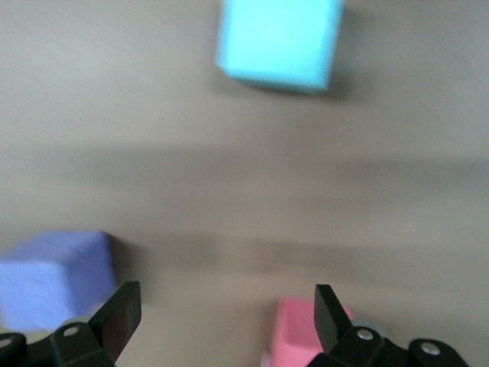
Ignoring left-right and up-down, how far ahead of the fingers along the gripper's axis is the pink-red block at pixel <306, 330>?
58 mm
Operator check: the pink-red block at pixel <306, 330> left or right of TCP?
right
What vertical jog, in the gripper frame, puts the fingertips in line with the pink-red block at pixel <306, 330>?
down by 54 mm
